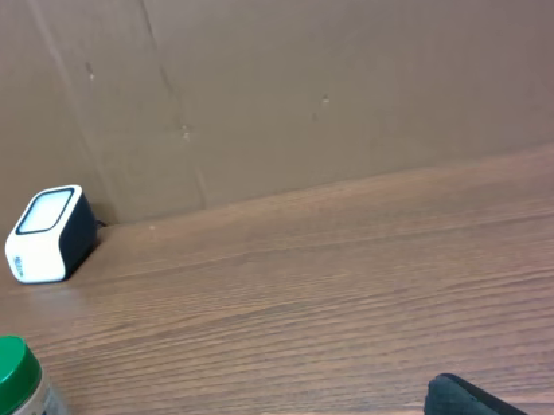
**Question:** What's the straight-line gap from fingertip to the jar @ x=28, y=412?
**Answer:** Around 9.7 in.

